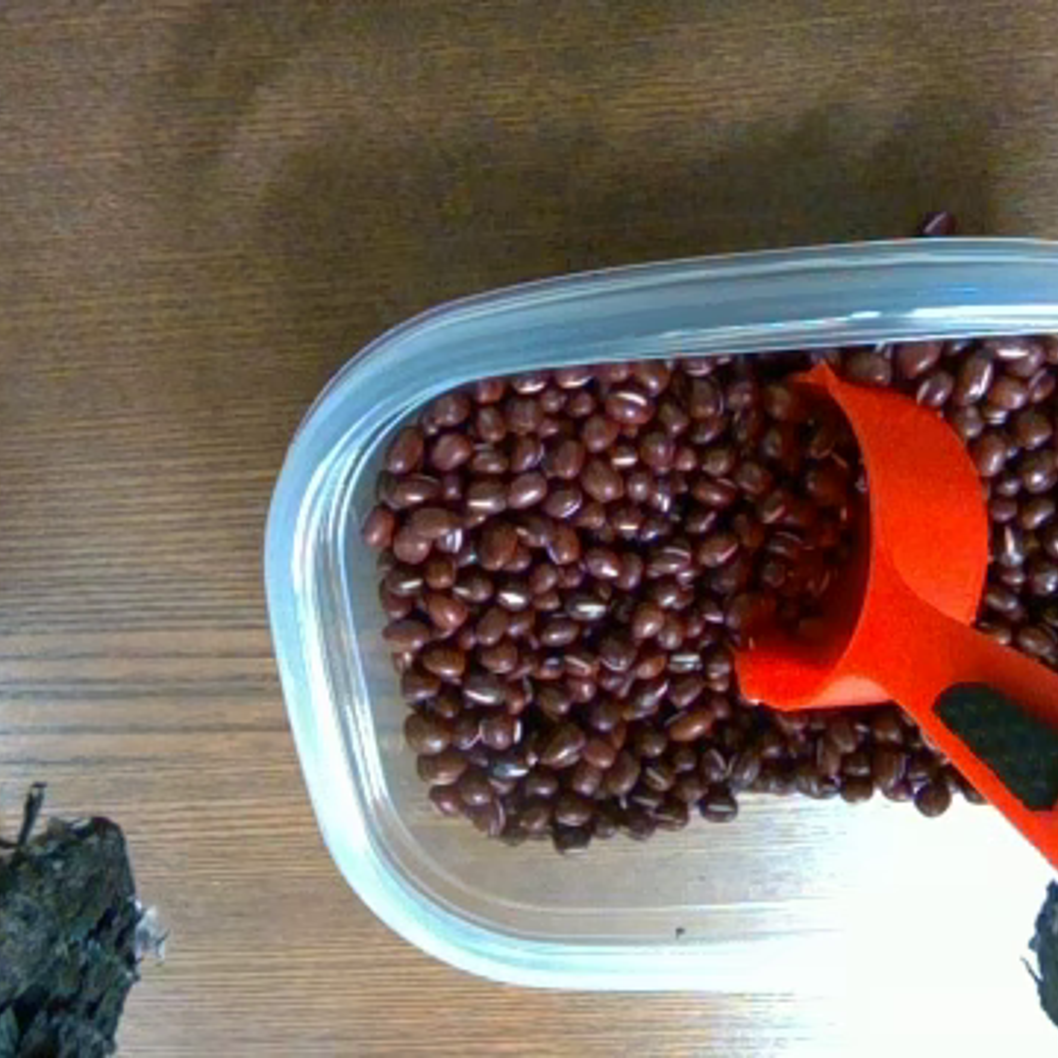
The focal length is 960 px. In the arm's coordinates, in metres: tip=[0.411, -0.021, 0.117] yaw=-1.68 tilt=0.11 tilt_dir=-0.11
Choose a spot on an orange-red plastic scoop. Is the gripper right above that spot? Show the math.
Orange-red plastic scoop: at (894, 648)
Spot straight below the gripper: (605, 591)
Gap right in the picture ≈ 0.040 m
Gap up in the picture ≈ 0.005 m, ignoring height (the point only appears below the landing spot because of the viewpoint)
Picture right, in the arm's axes = (cos(yaw), sin(yaw)) = (cos(-1.68), sin(-1.68)) = (-0.109, -0.994)
Picture up, in the arm's axes = (-sin(yaw), cos(yaw)) = (0.994, -0.109)
Move = gap right × picture right + gap up × picture up = 0.040 × (-0.109, -0.994) + 0.005 × (0.994, -0.109) = (0.001, -0.040) m
Goal = tip + move = (0.411, -0.021) + (0.001, -0.040) = (0.412, -0.061) m
Length of the move = √(0.001² + (-0.040)²) = 0.040 m
Lined up (within 0.02 m)? 0.040 ≥ 0.02, so no
